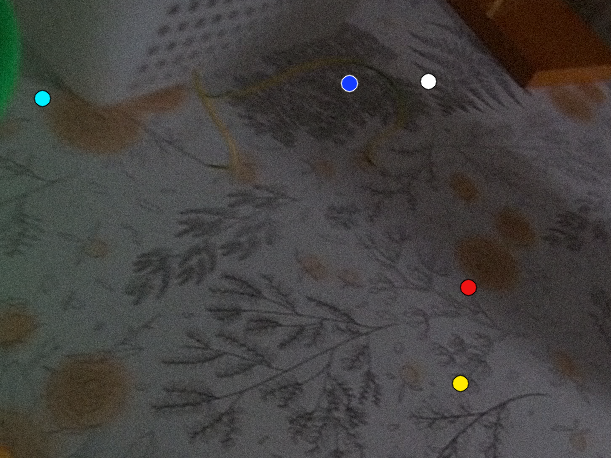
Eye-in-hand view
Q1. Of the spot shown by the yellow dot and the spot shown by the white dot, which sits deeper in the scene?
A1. the spot shown by the white dot

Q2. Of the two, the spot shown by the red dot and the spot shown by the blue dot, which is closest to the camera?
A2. the spot shown by the red dot

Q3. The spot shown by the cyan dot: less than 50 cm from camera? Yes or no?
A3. yes

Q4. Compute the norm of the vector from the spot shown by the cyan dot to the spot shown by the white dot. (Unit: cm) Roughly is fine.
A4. 26 cm

